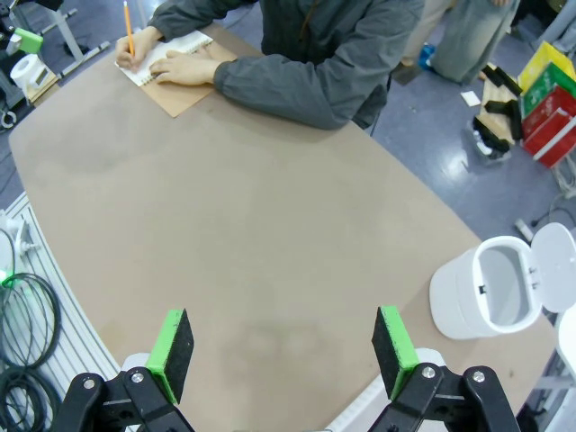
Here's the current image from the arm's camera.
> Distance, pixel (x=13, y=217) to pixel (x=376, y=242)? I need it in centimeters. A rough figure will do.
87 cm
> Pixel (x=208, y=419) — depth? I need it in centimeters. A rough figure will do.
41 cm
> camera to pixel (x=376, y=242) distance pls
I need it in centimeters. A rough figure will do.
52 cm
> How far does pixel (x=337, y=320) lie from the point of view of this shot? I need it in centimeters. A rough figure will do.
47 cm
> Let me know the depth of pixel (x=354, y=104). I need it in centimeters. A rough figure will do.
54 cm
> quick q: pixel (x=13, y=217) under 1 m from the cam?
yes
